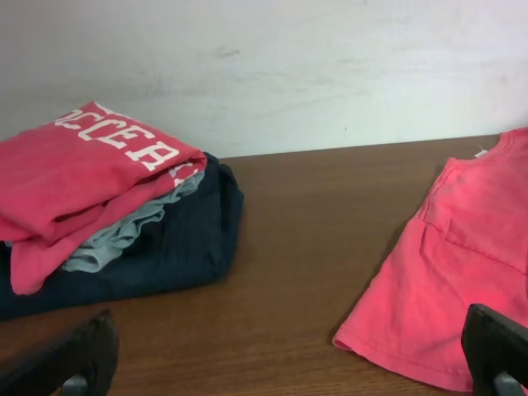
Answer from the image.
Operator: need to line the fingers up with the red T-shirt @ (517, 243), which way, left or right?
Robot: right
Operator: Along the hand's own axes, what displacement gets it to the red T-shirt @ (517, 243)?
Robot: 23.8 cm right; 13.6 cm down; 24.6 cm forward
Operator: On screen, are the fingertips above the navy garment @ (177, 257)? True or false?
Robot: false
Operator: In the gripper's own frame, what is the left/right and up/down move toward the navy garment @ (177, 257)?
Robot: 10.8 cm left; 12.6 cm down
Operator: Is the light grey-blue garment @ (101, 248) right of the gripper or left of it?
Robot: left
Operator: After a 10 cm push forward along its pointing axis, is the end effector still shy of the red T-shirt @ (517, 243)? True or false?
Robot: true
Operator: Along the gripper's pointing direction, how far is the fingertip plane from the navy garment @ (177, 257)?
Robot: ~20.7 cm
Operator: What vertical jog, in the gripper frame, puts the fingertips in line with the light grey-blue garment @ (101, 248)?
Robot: 10.7 cm down
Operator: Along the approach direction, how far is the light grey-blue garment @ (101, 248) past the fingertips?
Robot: ~19.5 cm
